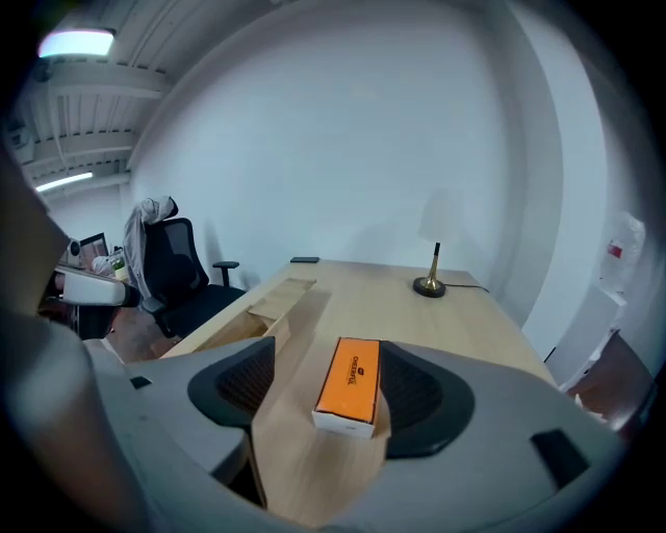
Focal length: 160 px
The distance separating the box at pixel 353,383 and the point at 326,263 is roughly 69.1 cm.
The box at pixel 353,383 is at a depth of 20.4 cm.
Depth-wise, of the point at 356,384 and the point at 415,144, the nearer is the point at 356,384.
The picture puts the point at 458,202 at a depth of 43.7 cm.
